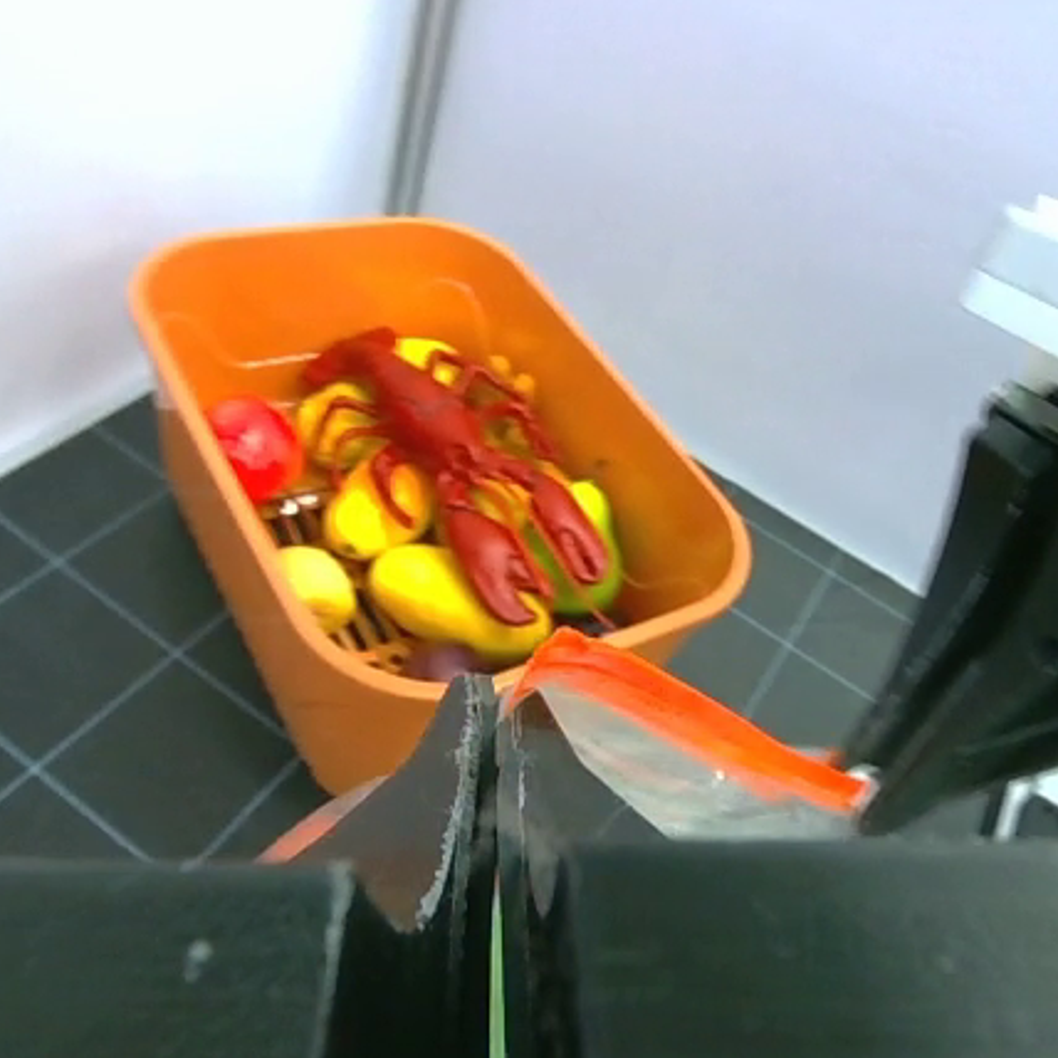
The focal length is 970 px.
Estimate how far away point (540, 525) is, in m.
0.616
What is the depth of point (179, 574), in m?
0.659
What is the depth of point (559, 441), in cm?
69.5
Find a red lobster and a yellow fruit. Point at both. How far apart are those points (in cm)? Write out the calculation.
Red lobster: pixel (428, 418), depth ≈ 63.2 cm
Yellow fruit: pixel (325, 577), depth ≈ 60.0 cm
Difference in the image plane ≈ 12.0 cm
Depth difference = 63.2 - 60.0 = 3.2 cm
Straight-line distance = √(difference in the image plane² + depth difference²) = √(12.0² + 3.2²) = 12.4 cm
